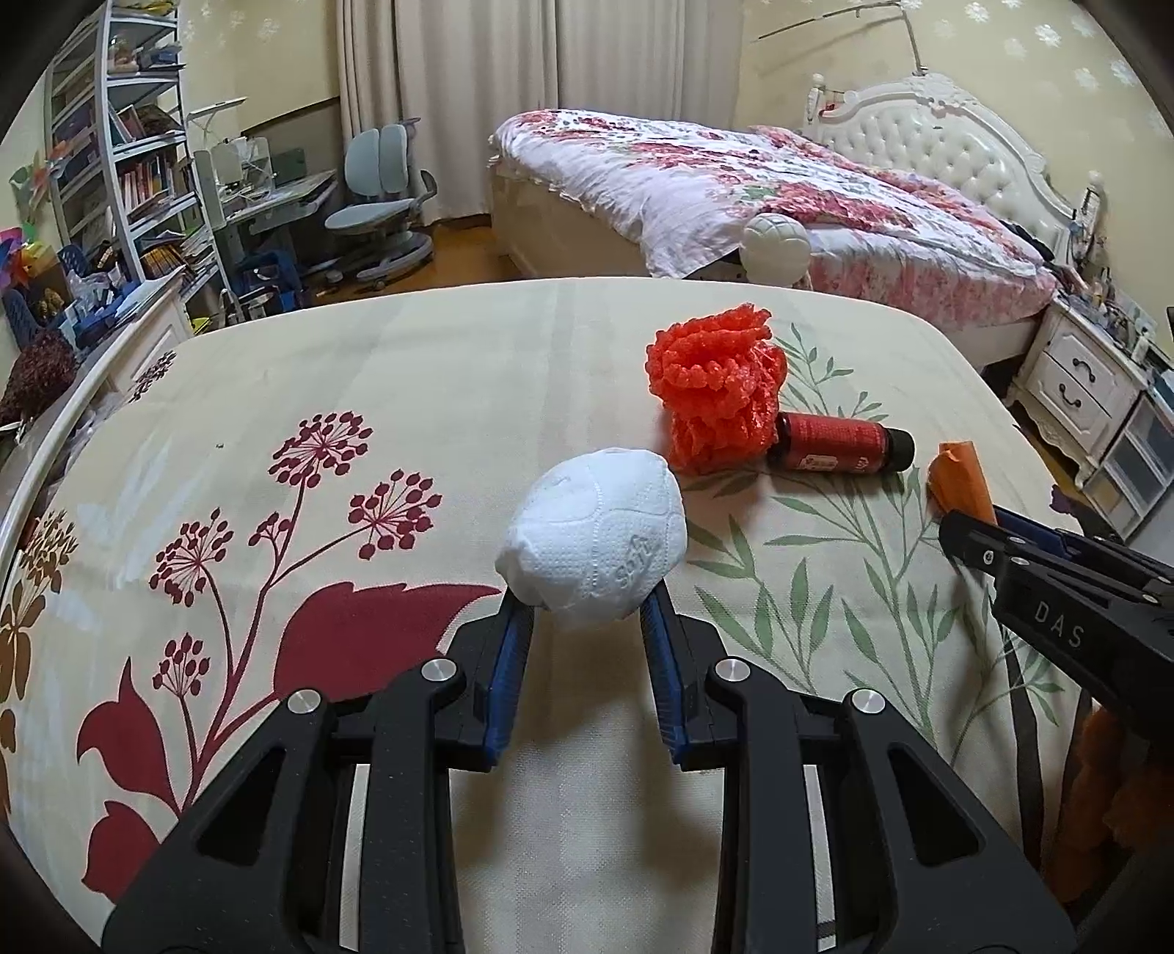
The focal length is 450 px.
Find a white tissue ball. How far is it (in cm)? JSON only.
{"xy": [596, 531], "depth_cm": 9.6}
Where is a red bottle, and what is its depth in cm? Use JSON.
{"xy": [813, 442], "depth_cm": 16.3}
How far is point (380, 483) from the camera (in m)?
0.18
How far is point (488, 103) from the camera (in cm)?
187.0
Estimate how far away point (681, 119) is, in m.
2.27
